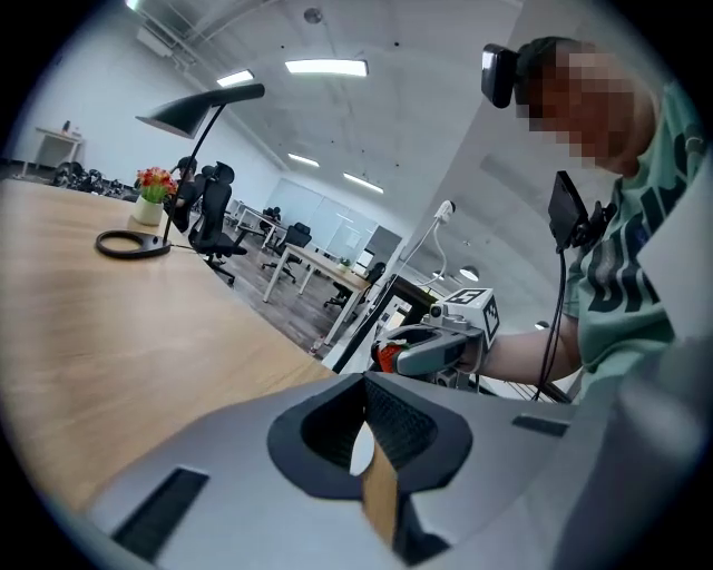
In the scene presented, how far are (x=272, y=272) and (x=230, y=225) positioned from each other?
3234 millimetres

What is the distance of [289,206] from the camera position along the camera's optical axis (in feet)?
17.30

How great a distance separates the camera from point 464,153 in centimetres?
96.9

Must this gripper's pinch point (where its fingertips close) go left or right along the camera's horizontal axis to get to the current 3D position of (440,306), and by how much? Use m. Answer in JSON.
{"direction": "right", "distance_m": 0.116}

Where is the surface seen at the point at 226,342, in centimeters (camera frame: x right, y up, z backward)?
(-21.9, -8.7, -22.6)

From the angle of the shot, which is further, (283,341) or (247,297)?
(247,297)

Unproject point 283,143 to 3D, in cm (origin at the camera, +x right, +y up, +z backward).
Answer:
(-260.3, 499.6, -433.2)

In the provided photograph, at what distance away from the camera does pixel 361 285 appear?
1.89 meters

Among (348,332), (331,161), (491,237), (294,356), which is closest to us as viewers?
(294,356)

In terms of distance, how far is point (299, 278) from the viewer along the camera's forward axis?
3.51 metres

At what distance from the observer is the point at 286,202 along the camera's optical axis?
17.224 feet

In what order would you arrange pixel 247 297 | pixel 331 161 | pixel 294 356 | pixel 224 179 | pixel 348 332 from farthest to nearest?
pixel 331 161
pixel 348 332
pixel 247 297
pixel 224 179
pixel 294 356

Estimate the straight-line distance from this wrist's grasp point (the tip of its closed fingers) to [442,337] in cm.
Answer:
12.4

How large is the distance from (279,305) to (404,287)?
1.88 meters

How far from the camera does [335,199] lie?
5.14m

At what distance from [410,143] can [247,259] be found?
4.02 m

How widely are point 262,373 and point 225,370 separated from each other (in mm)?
56

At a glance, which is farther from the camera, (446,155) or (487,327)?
(446,155)

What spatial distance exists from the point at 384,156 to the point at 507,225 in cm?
349.8

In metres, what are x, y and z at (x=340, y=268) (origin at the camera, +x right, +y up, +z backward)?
(-0.246, 0.256, -2.066)

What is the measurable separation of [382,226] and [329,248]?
1869 mm

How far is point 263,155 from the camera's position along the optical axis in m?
4.37

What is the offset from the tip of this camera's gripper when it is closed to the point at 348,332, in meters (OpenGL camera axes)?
(-0.188, -0.598, -2.373)

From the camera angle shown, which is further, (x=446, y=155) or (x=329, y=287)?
(x=329, y=287)

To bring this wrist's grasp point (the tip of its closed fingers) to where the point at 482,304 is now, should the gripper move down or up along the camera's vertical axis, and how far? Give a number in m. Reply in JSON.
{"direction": "up", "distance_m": 0.033}

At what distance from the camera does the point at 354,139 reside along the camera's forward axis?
3.49m

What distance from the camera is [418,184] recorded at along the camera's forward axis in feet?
13.25
